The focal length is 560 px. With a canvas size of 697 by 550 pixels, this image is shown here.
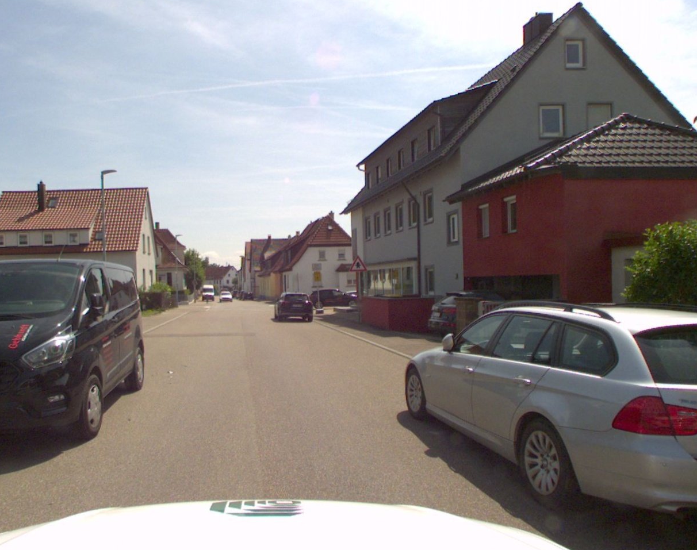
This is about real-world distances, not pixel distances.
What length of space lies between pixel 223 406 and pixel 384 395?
2.53m

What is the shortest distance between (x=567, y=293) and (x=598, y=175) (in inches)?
127

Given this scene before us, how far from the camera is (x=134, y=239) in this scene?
125ft

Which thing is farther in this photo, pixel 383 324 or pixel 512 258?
pixel 383 324

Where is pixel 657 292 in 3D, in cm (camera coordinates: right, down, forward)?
(424, 27, 885)

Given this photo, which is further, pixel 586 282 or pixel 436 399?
pixel 586 282

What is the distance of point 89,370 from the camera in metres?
5.77

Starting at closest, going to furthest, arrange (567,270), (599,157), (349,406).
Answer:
1. (349,406)
2. (567,270)
3. (599,157)

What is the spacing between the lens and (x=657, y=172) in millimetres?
16980

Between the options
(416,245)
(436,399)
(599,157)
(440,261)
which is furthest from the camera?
(416,245)

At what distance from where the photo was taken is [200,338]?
18149 millimetres

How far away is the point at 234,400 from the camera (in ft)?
24.5

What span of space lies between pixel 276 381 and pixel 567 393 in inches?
239

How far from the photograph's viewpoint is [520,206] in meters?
18.3

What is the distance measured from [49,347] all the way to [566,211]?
14219 mm

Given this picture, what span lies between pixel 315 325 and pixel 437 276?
583cm

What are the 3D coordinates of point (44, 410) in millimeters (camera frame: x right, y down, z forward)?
(-2807, 1240, 4712)

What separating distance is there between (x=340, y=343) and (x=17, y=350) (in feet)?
40.8

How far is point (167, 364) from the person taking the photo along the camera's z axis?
11538mm

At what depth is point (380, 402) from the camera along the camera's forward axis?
7.78m

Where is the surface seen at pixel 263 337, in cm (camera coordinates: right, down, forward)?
(-298, 210, 1865)

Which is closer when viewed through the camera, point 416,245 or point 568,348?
point 568,348

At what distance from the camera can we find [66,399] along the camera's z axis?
4.98 metres
